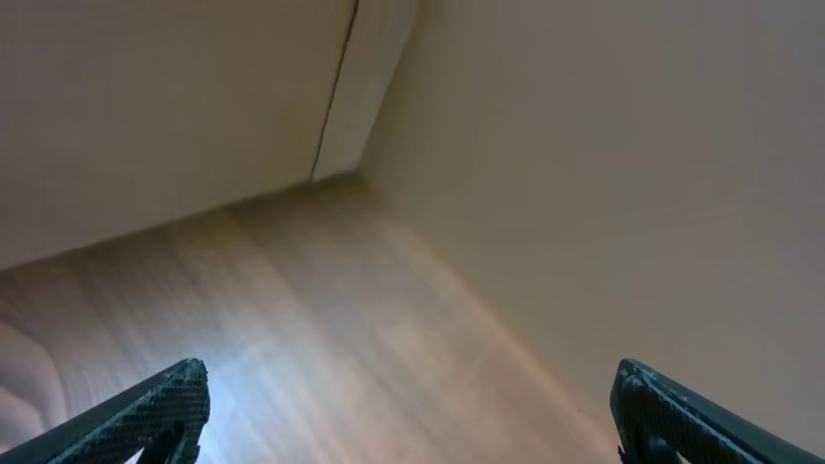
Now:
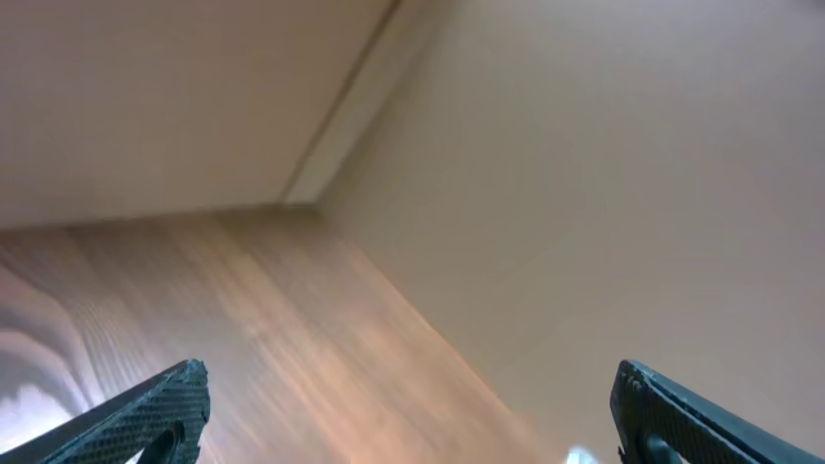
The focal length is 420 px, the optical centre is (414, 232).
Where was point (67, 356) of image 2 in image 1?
[43, 409]
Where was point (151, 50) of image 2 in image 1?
[46, 61]
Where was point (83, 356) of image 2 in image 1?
[59, 407]
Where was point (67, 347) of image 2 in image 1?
[44, 398]
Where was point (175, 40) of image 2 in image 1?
[71, 40]
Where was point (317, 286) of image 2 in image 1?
[343, 281]
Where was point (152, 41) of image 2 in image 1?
[40, 50]
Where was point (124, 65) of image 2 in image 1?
[22, 85]
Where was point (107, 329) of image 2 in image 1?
[89, 371]
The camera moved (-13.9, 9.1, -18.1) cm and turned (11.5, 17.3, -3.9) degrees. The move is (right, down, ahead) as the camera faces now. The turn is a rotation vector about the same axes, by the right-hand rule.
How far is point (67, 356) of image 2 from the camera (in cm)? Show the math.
Same point in image 1: (43, 409)
Lens distortion: small
Without the rotation = (43, 409) rotated by (-11.5, -17.3, 3.9) degrees = (-406, 595)
Shift in x = -406 - 67 = -473 px
Pixels from centre = -406 - 414 = -820 px
Depth = (focal length * move right - pixels from centre * move ahead) / shift = (420 * (-13.9) - (-820) * (-18.1)) / (-473) = (-5838 - 14842) / (-473) = -20680 / (-473) = 43.7 cm
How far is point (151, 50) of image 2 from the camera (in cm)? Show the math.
Same point in image 1: (46, 61)
Lens distortion: small
Without the rotation = (46, 61) rotated by (-11.5, -17.3, 3.9) degrees = (-201, 69)
Shift in x = -201 - 151 = -352 px
Pixels from centre = -201 - 414 = -615 px
Depth = (focal length * move right - pixels from centre * move ahead) / shift = (420 * (-13.9) - (-615) * (-18.1)) / (-352) = (-5838 - 11131.5) / (-352) = -16969.5 / (-352) = 48.2 cm
